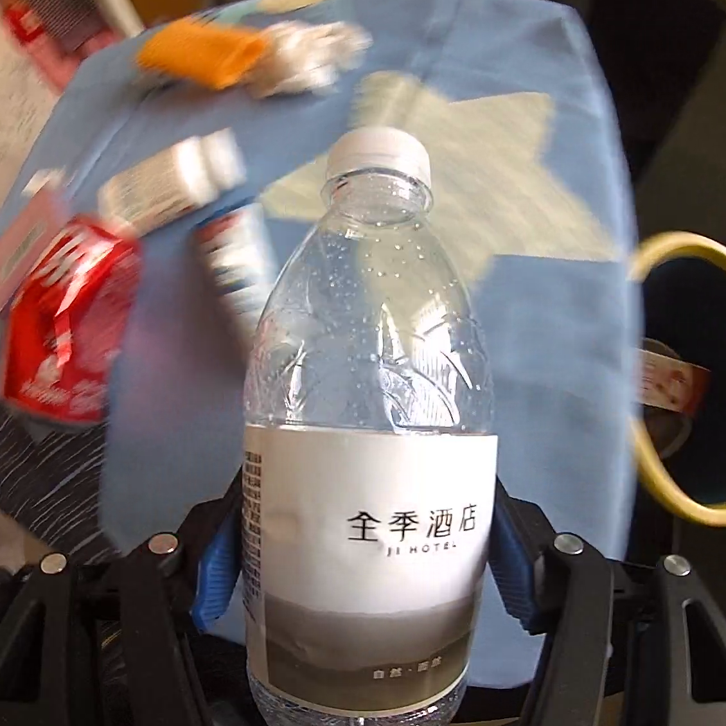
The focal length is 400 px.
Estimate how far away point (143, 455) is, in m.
0.173
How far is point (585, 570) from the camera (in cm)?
6.3
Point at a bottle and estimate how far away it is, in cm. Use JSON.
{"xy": [369, 442], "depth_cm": 6.9}
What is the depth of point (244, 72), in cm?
22.2
